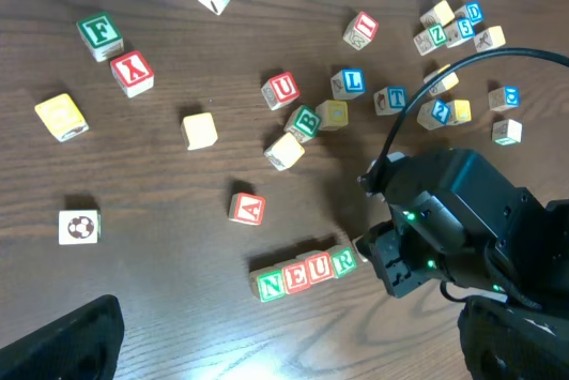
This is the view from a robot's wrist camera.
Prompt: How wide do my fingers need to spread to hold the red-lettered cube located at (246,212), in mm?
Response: 35 mm

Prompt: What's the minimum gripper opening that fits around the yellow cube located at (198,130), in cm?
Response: 3.2 cm

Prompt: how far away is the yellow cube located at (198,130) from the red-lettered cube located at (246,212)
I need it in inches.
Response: 3.9 in

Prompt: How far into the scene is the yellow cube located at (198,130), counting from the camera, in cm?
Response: 36.0 cm

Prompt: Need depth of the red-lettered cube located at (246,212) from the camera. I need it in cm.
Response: 37.4 cm

